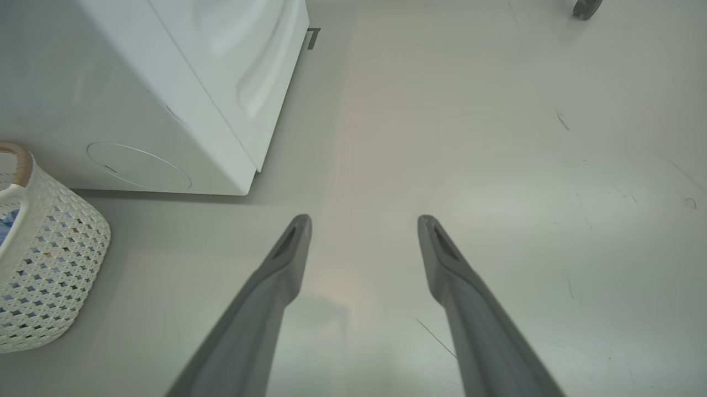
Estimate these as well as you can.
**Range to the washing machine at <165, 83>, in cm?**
22.4 cm.

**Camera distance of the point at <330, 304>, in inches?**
13.5 in.

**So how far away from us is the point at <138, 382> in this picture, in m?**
0.318 m.

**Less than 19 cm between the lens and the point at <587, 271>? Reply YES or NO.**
NO.

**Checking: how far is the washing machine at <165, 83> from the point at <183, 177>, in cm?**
14.4 cm.

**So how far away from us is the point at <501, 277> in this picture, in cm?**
32.5 cm.

